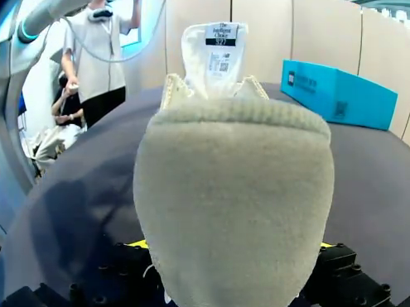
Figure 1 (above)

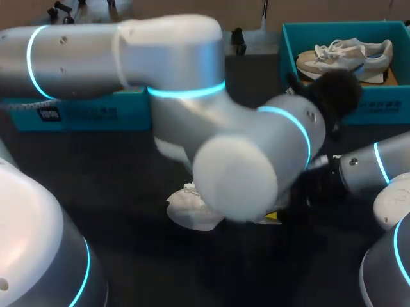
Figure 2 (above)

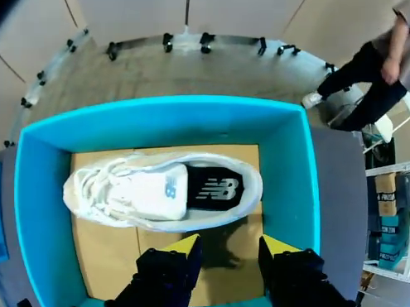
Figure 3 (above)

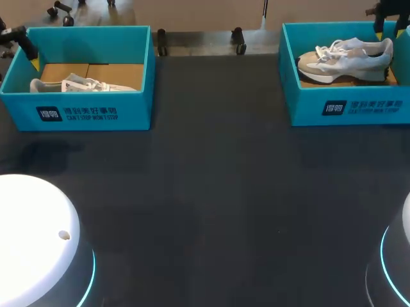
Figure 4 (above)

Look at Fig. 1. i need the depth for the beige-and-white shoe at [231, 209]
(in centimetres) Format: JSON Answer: {"answer_cm": 4.8}
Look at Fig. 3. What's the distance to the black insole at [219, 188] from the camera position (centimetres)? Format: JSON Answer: {"answer_cm": 22.2}
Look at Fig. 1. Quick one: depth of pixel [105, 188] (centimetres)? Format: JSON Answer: {"answer_cm": 20.2}
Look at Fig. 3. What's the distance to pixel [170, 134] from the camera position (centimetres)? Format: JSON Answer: {"answer_cm": 23.3}
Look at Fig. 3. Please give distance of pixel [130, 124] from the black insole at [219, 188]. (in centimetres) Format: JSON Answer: {"answer_cm": 13.8}
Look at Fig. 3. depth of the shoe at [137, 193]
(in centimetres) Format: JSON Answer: {"answer_cm": 17.5}
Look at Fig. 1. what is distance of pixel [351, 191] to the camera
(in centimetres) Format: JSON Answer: {"answer_cm": 15.7}
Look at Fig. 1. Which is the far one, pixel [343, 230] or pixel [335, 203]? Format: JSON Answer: {"answer": "pixel [335, 203]"}
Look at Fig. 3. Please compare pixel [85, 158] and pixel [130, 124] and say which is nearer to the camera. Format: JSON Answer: {"answer": "pixel [130, 124]"}
